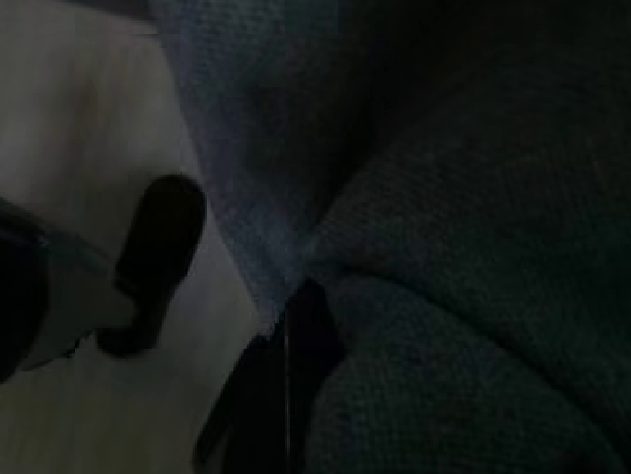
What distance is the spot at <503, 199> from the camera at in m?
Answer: The spot at <503, 199> sits about 0.07 m away.
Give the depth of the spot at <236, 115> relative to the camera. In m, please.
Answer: The spot at <236, 115> sits about 0.09 m away.
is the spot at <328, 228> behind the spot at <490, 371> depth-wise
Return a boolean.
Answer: true
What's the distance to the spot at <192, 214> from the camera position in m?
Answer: Around 0.61 m.
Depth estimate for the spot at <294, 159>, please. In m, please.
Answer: 0.09 m, roughly.
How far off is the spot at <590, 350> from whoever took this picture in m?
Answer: 0.06 m from the camera.
